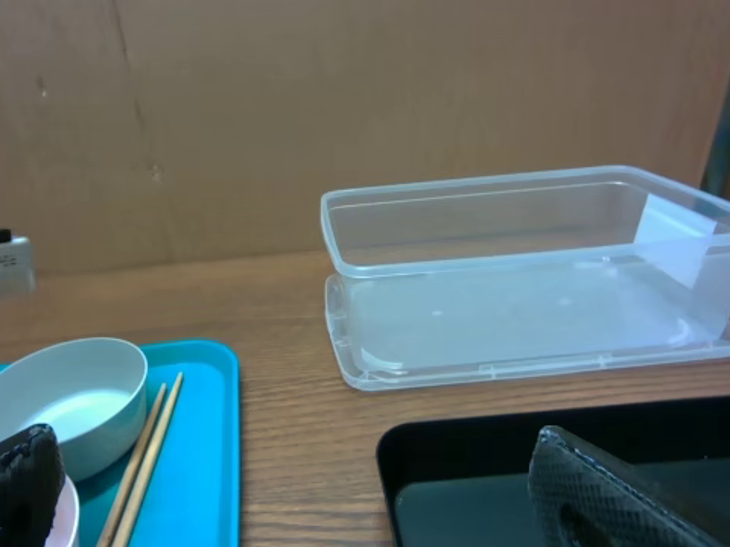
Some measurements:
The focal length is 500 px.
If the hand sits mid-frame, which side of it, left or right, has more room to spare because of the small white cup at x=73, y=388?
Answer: Right
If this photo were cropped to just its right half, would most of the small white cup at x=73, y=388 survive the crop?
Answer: No
